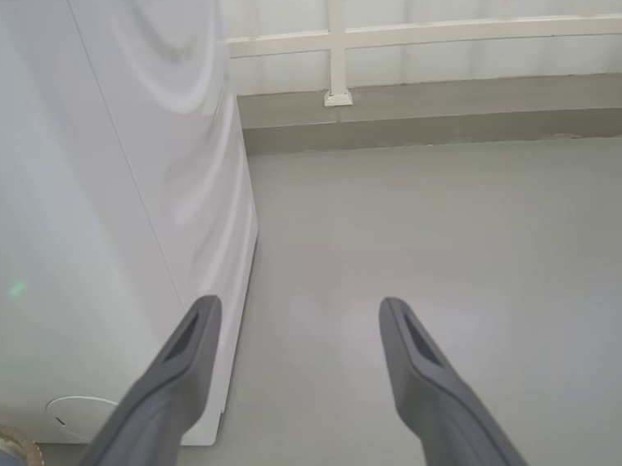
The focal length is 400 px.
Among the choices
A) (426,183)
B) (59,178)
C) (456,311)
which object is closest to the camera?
(59,178)

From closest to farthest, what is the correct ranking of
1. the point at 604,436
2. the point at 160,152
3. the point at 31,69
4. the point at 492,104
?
the point at 31,69 < the point at 160,152 < the point at 604,436 < the point at 492,104

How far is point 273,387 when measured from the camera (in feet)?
1.669

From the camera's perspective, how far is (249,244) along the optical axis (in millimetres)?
693

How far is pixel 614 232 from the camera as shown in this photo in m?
0.734

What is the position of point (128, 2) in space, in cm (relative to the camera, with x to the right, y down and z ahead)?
(-13.0, -16.3, 29.2)

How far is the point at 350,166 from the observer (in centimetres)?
100.0

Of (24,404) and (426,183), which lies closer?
(24,404)

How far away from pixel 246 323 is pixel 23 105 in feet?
1.484

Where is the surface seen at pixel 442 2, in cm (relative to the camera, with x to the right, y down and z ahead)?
(31.5, -55.7, 104.8)

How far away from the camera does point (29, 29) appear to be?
0.189 m

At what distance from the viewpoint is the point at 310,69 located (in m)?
1.152

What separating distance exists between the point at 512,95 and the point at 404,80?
28.7 cm

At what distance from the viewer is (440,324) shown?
581mm

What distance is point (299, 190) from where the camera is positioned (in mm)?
920

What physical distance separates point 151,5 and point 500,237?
648mm

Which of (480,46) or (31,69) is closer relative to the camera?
(31,69)

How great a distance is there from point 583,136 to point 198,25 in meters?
0.972

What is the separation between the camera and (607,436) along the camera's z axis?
0.435 meters

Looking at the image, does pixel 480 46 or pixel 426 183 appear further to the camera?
pixel 480 46

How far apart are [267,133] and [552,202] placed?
65.5 cm

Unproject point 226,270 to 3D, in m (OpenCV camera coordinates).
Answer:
(-0.113, 0.049, 0.520)
